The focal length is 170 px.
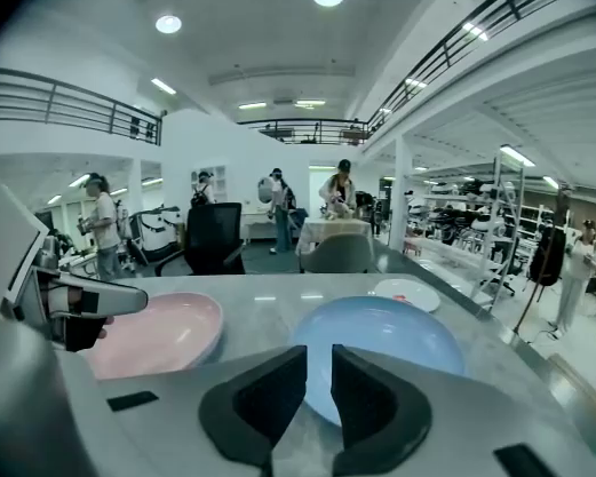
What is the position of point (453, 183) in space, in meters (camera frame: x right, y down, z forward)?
(2.251, -0.897, 1.925)

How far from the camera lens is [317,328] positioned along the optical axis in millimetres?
243

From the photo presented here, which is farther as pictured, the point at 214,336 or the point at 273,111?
the point at 273,111

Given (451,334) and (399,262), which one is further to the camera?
(399,262)

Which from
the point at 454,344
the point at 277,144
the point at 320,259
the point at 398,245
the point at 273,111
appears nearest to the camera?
the point at 454,344

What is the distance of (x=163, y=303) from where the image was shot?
0.309 m

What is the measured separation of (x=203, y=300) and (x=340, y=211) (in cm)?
193.7

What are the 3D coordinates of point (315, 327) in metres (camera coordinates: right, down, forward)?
(0.024, 0.137, 0.242)

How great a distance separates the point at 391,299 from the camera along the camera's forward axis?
0.272 metres

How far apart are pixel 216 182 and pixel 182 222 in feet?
3.864

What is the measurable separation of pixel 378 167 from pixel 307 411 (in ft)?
20.811

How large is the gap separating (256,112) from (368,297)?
28.152 ft

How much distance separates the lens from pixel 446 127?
2213 mm

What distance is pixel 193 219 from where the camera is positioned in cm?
128.9

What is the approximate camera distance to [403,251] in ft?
9.917

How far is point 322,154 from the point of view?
188.15 inches

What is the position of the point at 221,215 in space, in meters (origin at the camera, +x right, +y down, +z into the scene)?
(-0.582, -0.180, 1.284)

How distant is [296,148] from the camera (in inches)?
147.00

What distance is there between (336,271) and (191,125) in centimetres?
472.1

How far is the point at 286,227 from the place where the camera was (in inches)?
129.28

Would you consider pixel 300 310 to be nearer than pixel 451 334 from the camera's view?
No

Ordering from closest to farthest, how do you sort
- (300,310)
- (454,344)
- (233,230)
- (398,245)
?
(454,344), (300,310), (233,230), (398,245)

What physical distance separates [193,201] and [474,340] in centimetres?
338.3
